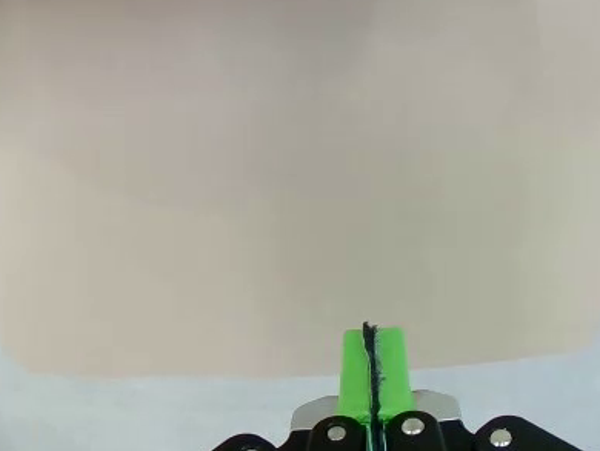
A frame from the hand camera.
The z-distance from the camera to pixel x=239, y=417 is 166.8 cm.
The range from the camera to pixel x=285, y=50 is 37.9 cm.
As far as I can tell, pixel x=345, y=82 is 38.7 cm from the camera.
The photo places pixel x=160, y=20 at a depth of 37.4 cm.
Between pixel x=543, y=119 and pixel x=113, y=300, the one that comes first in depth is pixel x=543, y=119.
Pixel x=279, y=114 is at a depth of 39.9 cm.
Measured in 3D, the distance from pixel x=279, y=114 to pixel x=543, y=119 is 20.1 cm.
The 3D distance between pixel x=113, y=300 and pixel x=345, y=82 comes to 27.5 cm.
